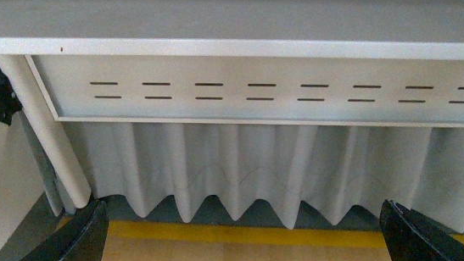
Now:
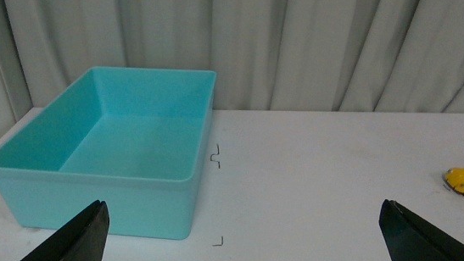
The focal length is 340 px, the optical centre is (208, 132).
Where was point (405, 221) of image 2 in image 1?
on the gripper
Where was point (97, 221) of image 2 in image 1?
on the gripper
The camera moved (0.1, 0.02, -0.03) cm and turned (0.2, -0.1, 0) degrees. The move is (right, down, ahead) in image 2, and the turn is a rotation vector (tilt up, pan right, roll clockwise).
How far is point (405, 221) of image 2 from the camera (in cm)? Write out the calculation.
Match in image 1: it moves with the camera, so can't triangulate
Depth ≈ 8.9 cm
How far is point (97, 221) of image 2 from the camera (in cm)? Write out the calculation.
Match in image 1: it moves with the camera, so can't triangulate
Depth ≈ 9.2 cm
